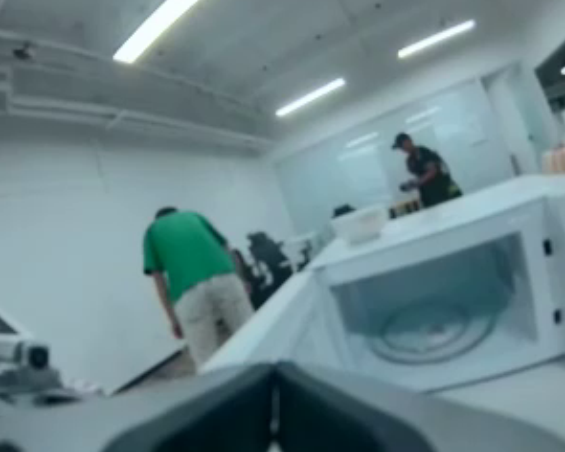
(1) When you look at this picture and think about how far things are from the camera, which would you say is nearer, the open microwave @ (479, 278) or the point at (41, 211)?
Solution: The open microwave @ (479, 278), it seems.
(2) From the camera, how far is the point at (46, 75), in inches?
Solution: That's 89.0 in.
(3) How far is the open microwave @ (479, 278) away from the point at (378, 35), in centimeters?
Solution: ~537.2 cm
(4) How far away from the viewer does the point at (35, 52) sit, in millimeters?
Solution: The depth is 1527 mm.
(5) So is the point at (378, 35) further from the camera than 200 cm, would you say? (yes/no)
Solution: yes
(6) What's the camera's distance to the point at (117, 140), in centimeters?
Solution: The point at (117, 140) sits about 330.1 cm away.
